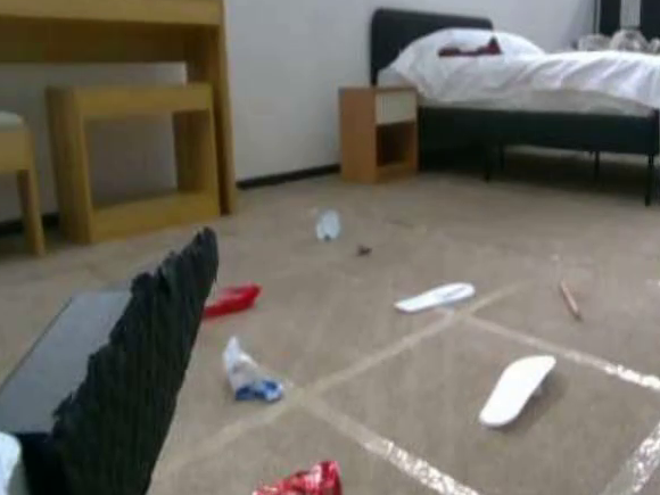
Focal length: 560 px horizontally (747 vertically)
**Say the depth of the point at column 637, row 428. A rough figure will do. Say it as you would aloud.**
Nine hundred fifty-seven millimetres

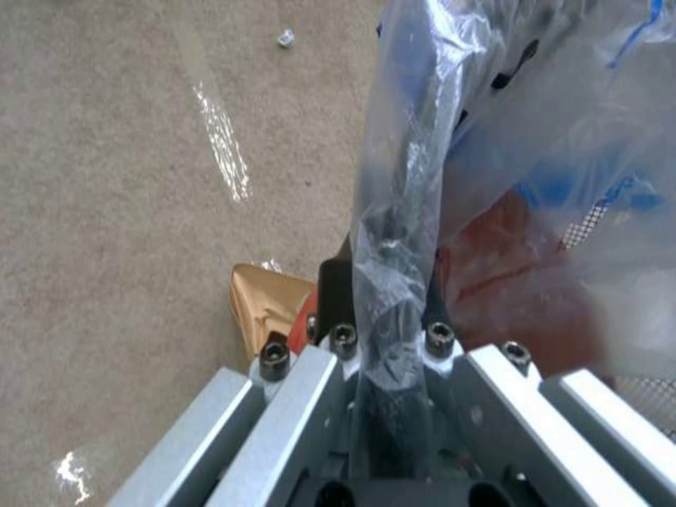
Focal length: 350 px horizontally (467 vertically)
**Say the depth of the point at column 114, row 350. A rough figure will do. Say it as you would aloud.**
Four hundred fifteen millimetres

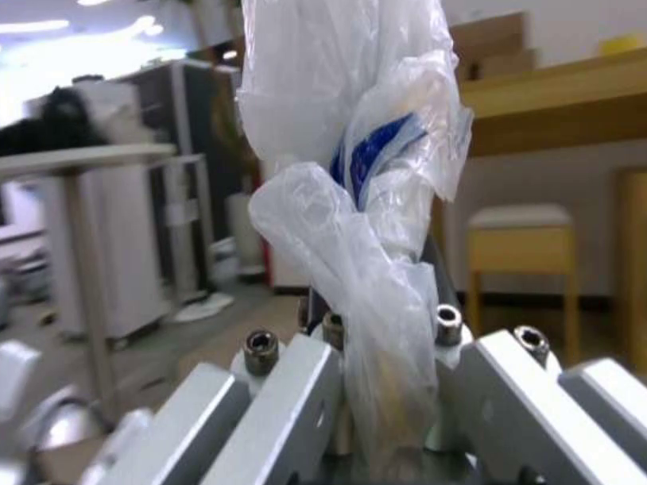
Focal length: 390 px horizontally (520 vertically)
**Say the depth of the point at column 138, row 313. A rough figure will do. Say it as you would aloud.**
Two thousand one hundred twelve millimetres

